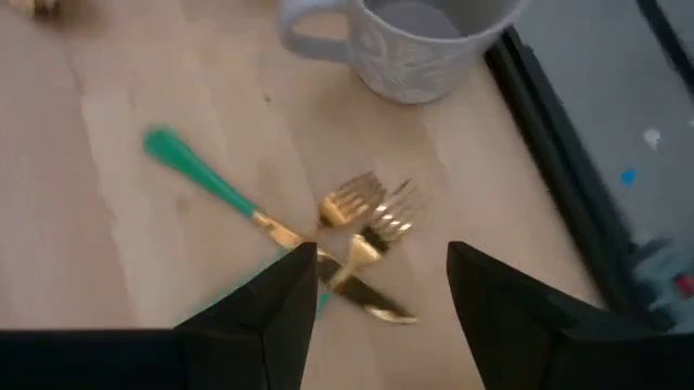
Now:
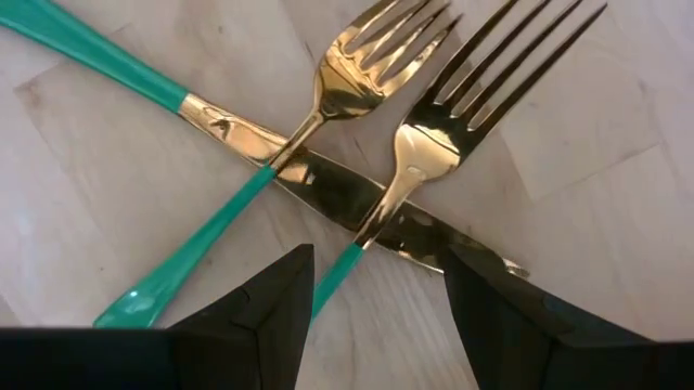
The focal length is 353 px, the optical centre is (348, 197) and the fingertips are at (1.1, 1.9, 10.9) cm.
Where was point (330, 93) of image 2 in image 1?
[322, 217]
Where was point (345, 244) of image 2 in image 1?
[321, 292]
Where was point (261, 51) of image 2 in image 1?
[294, 195]
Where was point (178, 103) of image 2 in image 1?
[250, 214]
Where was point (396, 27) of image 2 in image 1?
[356, 192]
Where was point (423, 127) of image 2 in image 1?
[363, 238]
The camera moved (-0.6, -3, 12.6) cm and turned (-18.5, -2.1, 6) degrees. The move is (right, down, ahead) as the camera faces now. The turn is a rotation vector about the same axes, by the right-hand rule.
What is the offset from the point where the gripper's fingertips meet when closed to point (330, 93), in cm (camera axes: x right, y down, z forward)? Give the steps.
Same point in image 1: (322, 217)
Lens distortion: small, but the point shifts too little to triangulate reliably
Estimated depth ≈ 11.1 cm
Right of the camera = (x - centre x) × depth / focal length = (330 - 348) × 11.1 / 353 = -0.6 cm
Down from the camera = (y - centre y) × depth / focal length = (93 - 197) × 11.1 / 353 = -3.3 cm
From the fingertips = (right, down, depth) - fingertips = (-0.6, -3.3, 11.1) - (1.1, 1.9, 10.9) = (-1.7, -5.2, 0.2) cm
If I closed now, would that point be between the fingertips? no
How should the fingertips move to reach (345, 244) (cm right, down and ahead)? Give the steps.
Same point in image 1: (321, 292)
Lens distortion: small
Corrected for the turn = (321, 292) rotated by (18.5, 2.1, -6) degrees = (339, 177)
Shift in y = 177 - 244 = -67 px
Pixels from centre = 177 - 197 = -20 px
Depth = (focal length × move down - pixels from centre × move ahead) / shift = (353 × (-3) - (-20) × 12.6) / (-67) = (-1059 - (-252)) / (-67) = -807 / (-67) = 12.0 cm
Right of the camera = (x - centre x) × depth / focal length = (345 - 348) × 12.0 / 353 = -0.1 cm
Down from the camera = (y - centre y) × depth / focal length = (244 - 197) × 12.0 / 353 = 1.6 cm
From the fingertips = (right, down, depth) - fingertips = (-0.1, 1.6, 12.0) - (1.1, 1.9, 10.9) = (-1.2, -0.3, 1.1) cm
If I closed now, would that point be between the fingertips? maybe
